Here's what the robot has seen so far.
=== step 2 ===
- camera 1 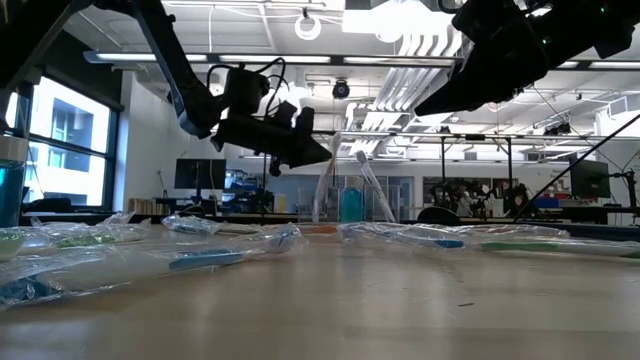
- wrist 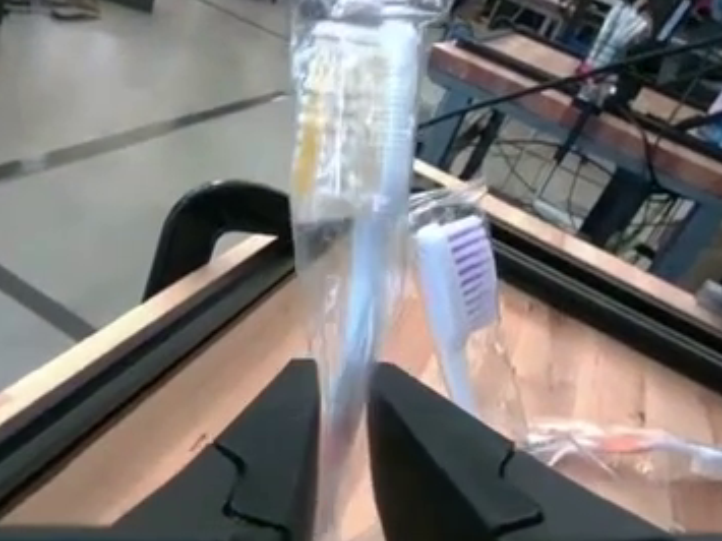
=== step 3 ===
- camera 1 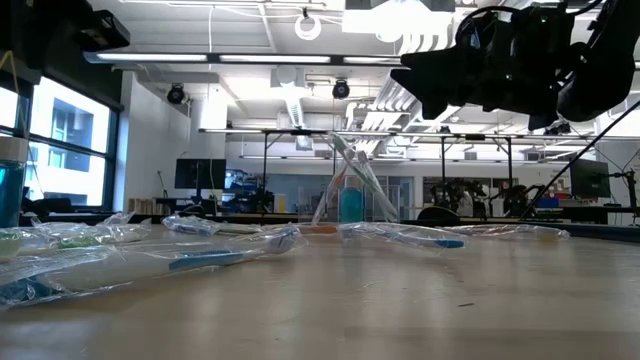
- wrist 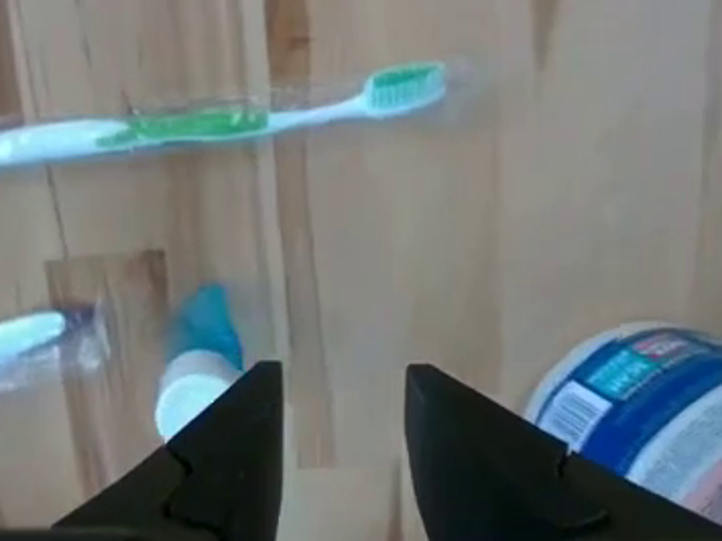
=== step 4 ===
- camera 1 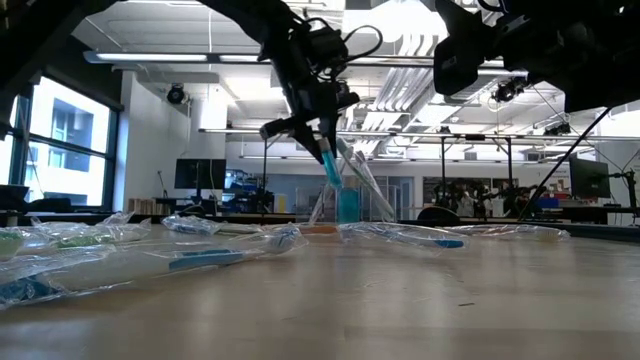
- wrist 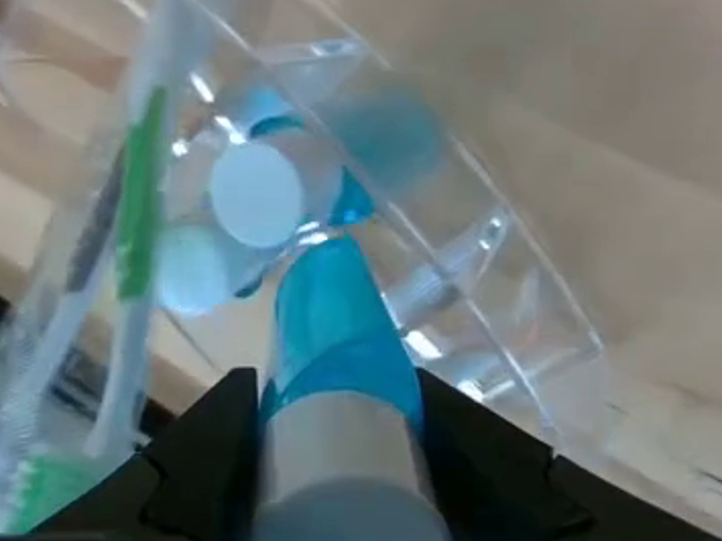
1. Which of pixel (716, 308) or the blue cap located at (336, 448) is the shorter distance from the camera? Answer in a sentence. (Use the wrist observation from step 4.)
Between pixel (716, 308) and the blue cap located at (336, 448), the one that comes first in depth is the blue cap located at (336, 448).
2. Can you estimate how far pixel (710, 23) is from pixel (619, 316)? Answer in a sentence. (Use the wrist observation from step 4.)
The estimated distance from pixel (710, 23) to pixel (619, 316) is 0.09 m.
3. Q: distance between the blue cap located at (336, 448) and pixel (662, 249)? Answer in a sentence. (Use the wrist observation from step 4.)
The vector from the blue cap located at (336, 448) to pixel (662, 249) has a length of 0.16 m.
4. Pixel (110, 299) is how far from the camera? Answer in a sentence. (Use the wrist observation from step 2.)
Pixel (110, 299) appears at a camera distance of 1.66 m.
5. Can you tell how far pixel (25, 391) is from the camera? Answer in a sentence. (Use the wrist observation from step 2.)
The distance from the camera to pixel (25, 391) is 0.24 m.
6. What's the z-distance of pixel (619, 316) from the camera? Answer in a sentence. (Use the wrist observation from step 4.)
From the lens, pixel (619, 316) is about 0.21 m away.
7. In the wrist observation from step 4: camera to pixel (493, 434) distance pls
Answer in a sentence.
Relative to the camera, pixel (493, 434) sits at a depth of 0.08 m.
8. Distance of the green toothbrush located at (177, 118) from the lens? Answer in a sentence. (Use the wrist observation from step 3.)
The photo places the green toothbrush located at (177, 118) at a depth of 0.24 m.
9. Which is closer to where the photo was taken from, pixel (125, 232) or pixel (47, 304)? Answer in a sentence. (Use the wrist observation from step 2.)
Out of pixel (125, 232) and pixel (47, 304), closest to the camera is pixel (47, 304).
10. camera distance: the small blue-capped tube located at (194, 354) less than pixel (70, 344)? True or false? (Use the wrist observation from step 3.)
True
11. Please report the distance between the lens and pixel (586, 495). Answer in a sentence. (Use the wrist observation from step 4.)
Looking through the camera, pixel (586, 495) is about 0.07 m away.
